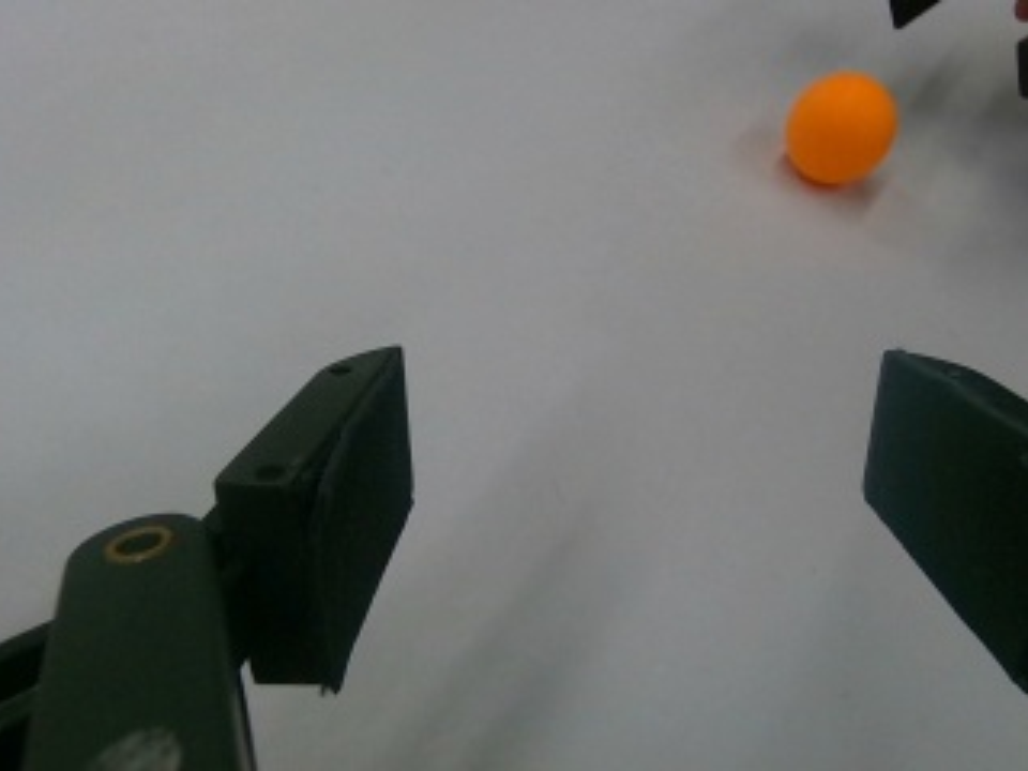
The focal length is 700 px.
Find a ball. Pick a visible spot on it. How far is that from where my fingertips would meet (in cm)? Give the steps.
Where the fingertips would meet: at (631, 398), depth: about 11.2 cm
Ball: at (843, 130), depth: about 25.3 cm
Forward = object depth - fingertip depth = 25.3 - 11.2 = 14.1 cm
Right of the fingertips: about 9.0 cm
Down from the fingertips: about -9.5 cm
Total distance = sqrt(forward^2 + right^2 + down^2) = sqrt(14.1^2 + 9.0^2 + (-9.5)^2) = 19.2 cm
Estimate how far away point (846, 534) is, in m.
0.185
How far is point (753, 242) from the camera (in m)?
0.251
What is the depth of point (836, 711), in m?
0.158
